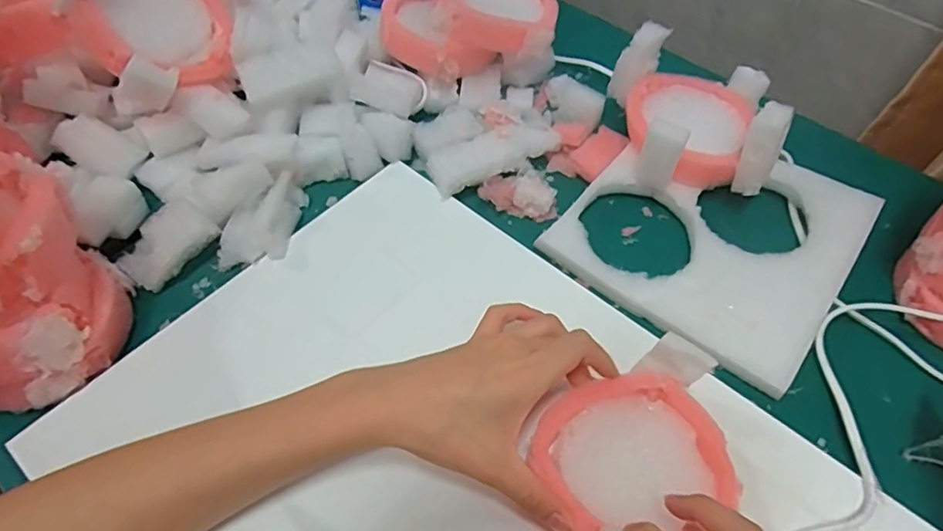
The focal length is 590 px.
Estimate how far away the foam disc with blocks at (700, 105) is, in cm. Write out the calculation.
Edges: (608, 84), (776, 161)
Actual size ≈ 13.8 cm
Size in the image = √((776 − 608)² + (161 − 84)²) = 185 px
Depth = focal length × actual size ÷ size in the image = 590 × 13.8 ÷ 185 = 44.0 cm
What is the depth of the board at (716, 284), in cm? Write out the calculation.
Edges: (537, 238), (796, 375)
Actual size ≈ 20.7 cm
Size in the image = √((796 − 537)² + (375 − 238)²) = 293 px
Depth = focal length × actual size ÷ size in the image = 590 × 20.7 ÷ 293 = 41.7 cm
